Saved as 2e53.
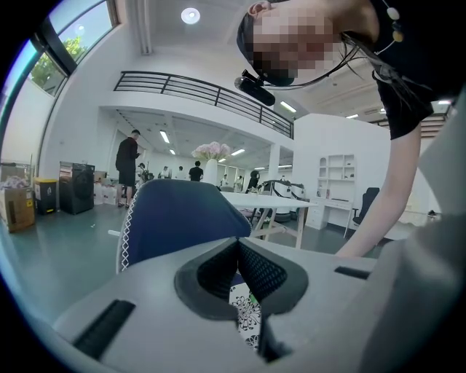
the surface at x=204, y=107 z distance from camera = 228 centimetres
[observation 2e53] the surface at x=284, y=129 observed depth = 372 centimetres
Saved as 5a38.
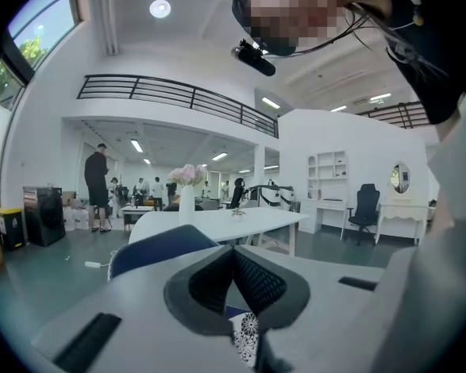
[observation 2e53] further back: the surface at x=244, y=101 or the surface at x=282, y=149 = the surface at x=282, y=149
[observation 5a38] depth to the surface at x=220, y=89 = 298 centimetres
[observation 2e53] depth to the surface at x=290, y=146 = 351 centimetres
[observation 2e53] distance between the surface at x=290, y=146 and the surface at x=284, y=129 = 82 centimetres
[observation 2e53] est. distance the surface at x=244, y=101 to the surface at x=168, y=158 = 436 centimetres
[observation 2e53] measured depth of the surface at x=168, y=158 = 496 centimetres
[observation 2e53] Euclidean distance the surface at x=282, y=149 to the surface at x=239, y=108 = 194 centimetres
